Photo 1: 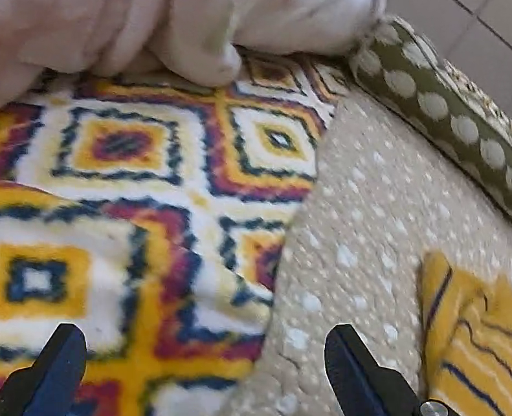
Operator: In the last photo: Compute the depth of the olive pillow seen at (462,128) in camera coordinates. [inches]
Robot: 18.5 in
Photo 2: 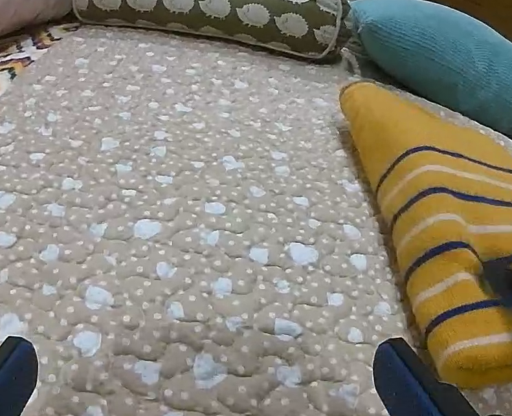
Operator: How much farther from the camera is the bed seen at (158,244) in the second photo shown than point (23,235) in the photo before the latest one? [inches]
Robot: 2.1 in
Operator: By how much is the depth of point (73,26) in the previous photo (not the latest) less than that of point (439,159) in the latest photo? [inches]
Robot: 2.6 in
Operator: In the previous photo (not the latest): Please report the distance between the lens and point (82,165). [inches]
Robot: 8.5 in
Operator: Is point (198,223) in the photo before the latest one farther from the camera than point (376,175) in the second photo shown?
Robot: no
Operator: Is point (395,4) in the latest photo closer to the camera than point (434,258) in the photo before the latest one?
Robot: no
